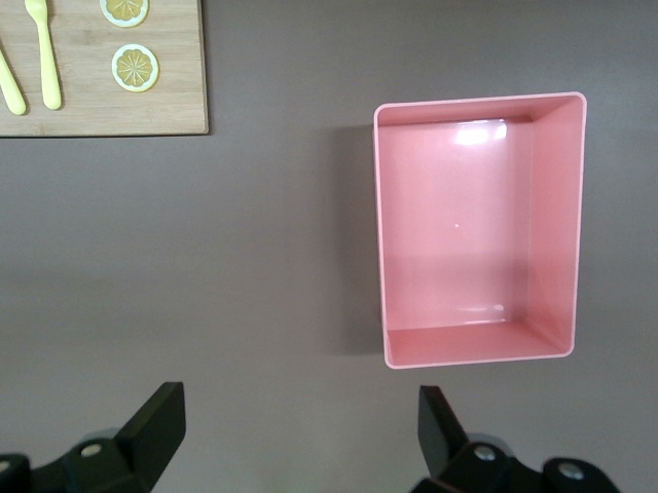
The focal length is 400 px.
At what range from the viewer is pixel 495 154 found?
549 mm

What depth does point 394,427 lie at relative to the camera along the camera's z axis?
0.627 m

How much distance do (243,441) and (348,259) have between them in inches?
13.35

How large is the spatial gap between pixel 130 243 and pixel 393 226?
0.379m

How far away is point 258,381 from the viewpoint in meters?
0.611

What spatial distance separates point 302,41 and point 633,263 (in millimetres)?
568

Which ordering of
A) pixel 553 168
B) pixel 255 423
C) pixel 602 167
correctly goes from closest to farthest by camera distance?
1. pixel 553 168
2. pixel 602 167
3. pixel 255 423

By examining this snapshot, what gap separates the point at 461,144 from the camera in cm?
54.7

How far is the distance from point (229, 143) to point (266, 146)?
51 millimetres

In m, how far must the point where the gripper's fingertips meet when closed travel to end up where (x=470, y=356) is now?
0.395

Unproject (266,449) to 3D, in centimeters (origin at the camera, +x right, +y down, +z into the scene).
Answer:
(-10.4, 32.2, 63.3)

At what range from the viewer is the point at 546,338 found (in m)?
0.535

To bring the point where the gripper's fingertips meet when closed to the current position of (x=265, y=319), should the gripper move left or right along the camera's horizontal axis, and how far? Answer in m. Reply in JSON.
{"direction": "left", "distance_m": 0.087}

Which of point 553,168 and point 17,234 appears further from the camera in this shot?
point 17,234

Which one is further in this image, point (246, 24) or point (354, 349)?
point (354, 349)

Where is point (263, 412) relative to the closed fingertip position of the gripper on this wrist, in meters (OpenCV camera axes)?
(-0.096, 0.198, 0.457)

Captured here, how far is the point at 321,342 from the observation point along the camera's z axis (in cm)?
60.0

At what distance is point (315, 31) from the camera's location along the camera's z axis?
1.709 feet

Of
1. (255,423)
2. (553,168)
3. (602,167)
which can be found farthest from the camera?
(255,423)

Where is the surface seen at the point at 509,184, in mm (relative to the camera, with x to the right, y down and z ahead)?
(250, -90, 557)

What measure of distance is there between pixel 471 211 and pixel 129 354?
1.812ft

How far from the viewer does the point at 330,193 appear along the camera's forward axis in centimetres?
56.0

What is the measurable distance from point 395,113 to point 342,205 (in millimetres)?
147

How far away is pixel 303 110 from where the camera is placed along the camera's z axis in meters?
0.539

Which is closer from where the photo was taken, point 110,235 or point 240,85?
point 240,85

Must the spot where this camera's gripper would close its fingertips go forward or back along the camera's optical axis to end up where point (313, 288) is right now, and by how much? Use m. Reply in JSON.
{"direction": "forward", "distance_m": 0.421}

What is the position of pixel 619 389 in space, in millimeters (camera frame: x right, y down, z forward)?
(450, 222, 616)
